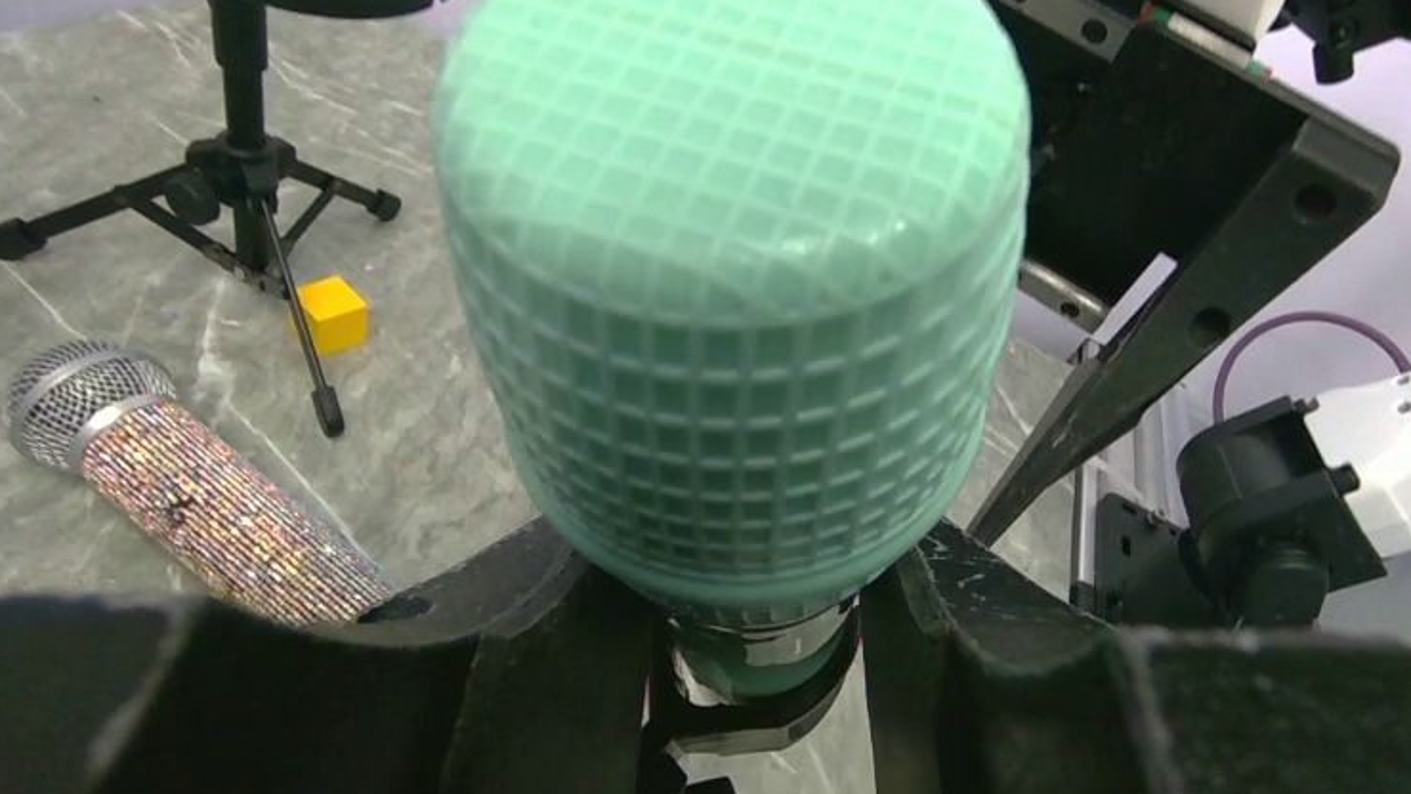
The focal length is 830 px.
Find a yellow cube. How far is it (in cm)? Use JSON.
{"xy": [333, 304], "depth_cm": 39.4}
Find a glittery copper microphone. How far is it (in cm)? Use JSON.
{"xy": [96, 418], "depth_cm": 29.3}
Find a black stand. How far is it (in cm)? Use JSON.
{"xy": [237, 165], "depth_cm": 35.0}
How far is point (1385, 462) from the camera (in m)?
0.341
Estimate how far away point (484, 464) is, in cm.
38.9
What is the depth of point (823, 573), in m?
0.079
